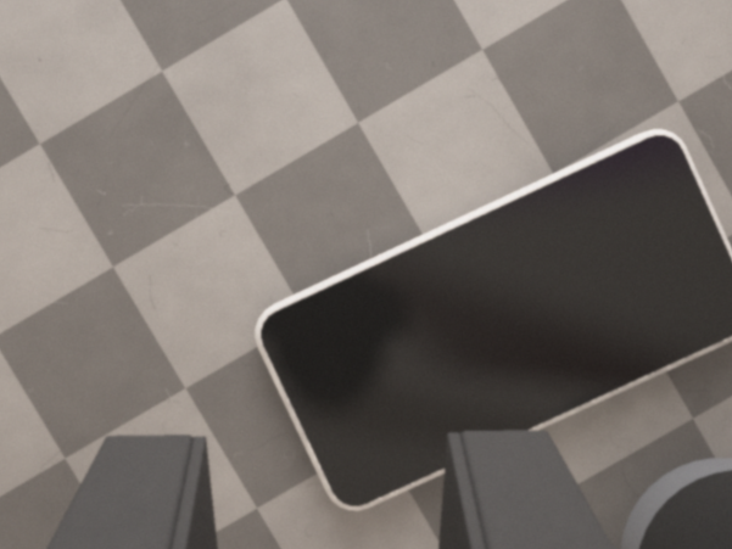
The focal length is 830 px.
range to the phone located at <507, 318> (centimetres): 28.6
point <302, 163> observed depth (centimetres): 28.9
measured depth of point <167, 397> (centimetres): 29.0
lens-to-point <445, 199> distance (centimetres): 29.2
